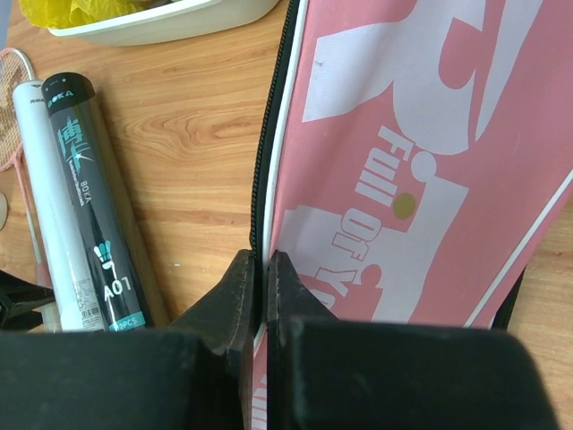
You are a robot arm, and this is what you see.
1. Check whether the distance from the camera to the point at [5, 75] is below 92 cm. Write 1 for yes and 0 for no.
1
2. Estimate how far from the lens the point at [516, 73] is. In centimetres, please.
It's about 17.0 cm away.
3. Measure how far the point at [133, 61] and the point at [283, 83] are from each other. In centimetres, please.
Roughly 44.9 cm in a straight line.
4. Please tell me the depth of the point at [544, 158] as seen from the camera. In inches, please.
7.4 in or so.
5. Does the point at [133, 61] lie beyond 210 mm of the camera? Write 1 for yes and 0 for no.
1
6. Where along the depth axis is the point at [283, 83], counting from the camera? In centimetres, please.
12.7 cm, roughly.
